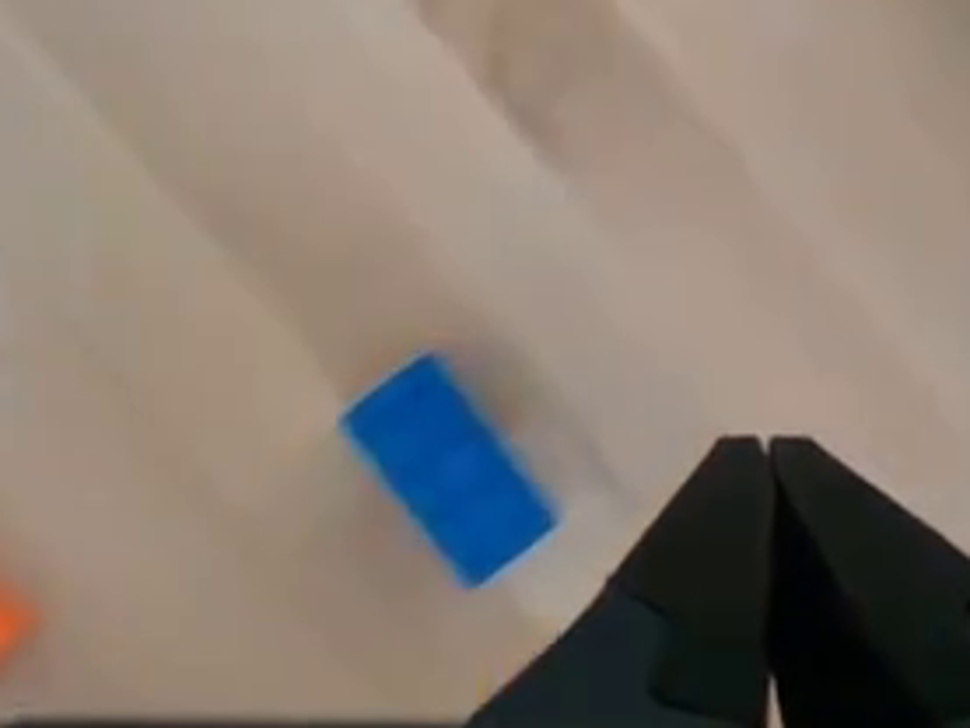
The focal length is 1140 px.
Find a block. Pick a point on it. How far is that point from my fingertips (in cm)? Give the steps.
Where the fingertips would meet: pixel (743, 525), depth ≈ 10.9 cm
Block: pixel (439, 453), depth ≈ 33.2 cm
Forward = object depth - fingertip depth = 33.2 - 10.9 = 22.3 cm
Right of the fingertips ≈ -6.7 cm
Down from the fingertips ≈ 1.7 cm
Straight-line distance = sqrt(forward^2 + right^2 + down^2) = sqrt(22.3^2 + (-6.7)^2 + 1.7^2) = 23.3 cm
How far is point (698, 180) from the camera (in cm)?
35.6
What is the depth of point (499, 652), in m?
0.354
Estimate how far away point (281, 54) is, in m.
0.343
